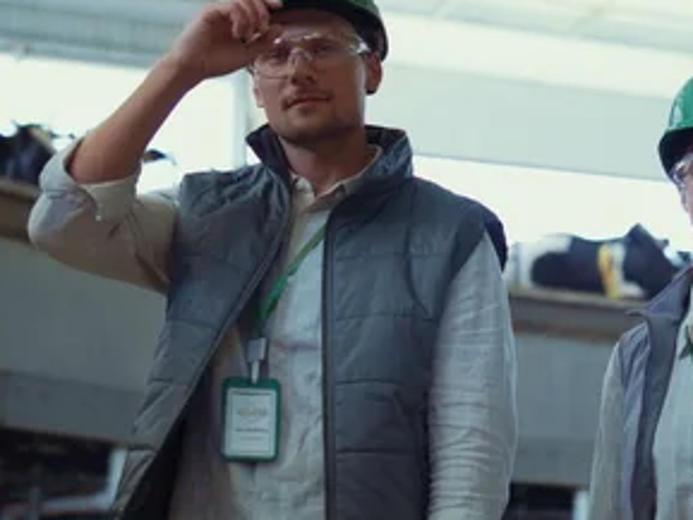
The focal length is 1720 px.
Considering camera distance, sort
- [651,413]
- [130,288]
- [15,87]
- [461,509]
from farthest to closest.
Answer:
[15,87]
[130,288]
[651,413]
[461,509]

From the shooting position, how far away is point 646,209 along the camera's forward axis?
17.8 metres

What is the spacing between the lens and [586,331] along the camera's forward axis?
10191 mm

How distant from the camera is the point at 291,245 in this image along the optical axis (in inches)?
98.7

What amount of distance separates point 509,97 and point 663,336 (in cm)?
1376

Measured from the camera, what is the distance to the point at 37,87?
1630 cm

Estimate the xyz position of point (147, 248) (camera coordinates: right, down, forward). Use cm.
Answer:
(-29, -2, 252)

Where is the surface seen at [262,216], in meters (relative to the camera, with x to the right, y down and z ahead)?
(-0.12, -0.06, 2.51)

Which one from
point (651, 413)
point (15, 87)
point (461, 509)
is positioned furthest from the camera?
point (15, 87)

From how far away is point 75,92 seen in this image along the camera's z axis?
53.9 feet

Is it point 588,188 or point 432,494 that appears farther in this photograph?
point 588,188

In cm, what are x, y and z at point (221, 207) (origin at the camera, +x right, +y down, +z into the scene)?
(-18, -8, 253)

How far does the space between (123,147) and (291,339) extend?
0.35 meters

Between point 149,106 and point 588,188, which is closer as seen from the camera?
point 149,106

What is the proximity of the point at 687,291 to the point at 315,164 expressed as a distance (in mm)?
968

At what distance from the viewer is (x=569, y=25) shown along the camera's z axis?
630 inches

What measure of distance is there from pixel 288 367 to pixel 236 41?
1.50ft

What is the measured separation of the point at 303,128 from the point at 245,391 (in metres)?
0.39

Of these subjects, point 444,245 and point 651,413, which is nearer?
point 444,245

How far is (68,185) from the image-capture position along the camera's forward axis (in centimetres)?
240

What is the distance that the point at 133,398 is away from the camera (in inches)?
304

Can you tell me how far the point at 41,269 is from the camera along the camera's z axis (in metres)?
7.33

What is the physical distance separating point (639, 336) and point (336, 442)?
107 cm
